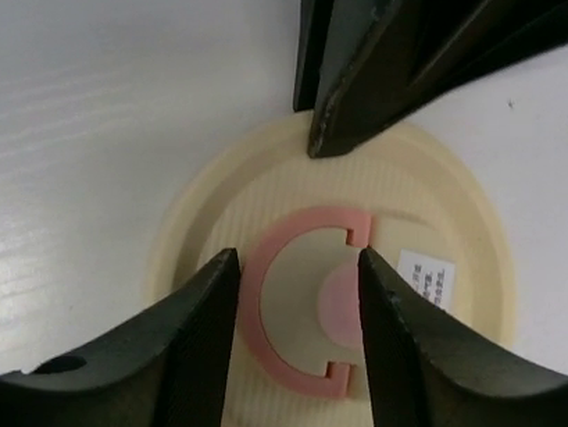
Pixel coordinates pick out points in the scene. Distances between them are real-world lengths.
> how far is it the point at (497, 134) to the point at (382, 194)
approximately 63 mm
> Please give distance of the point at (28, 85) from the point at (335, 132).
approximately 85 mm
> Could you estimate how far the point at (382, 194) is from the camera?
approximately 166 mm
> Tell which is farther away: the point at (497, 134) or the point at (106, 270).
the point at (497, 134)
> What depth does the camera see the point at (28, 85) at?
approximately 150 mm
